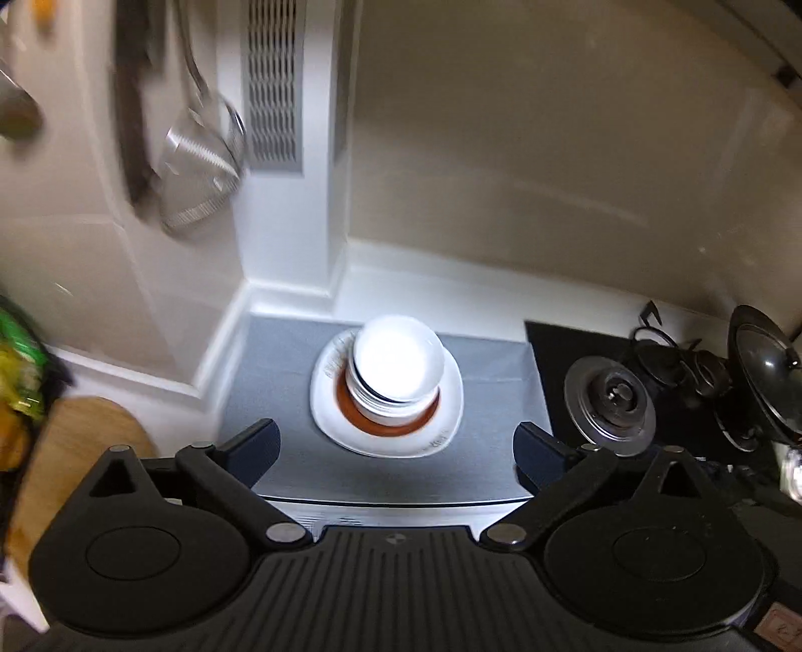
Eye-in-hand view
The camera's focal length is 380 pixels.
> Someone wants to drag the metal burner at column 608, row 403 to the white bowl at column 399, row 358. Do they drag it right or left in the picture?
left
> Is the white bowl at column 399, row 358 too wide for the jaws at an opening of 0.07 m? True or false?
true
